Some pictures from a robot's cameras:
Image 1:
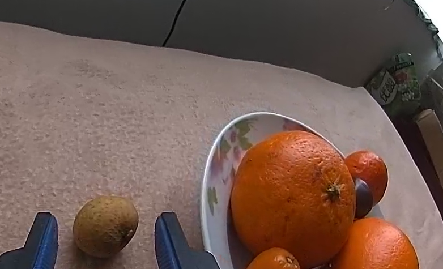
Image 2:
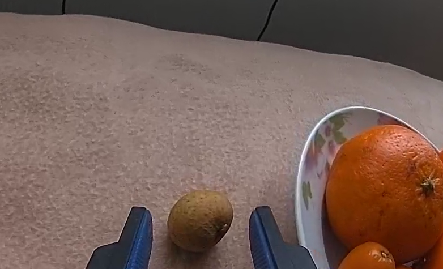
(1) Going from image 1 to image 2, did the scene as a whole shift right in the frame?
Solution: Yes
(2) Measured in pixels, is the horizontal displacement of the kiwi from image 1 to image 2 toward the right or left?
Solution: Right
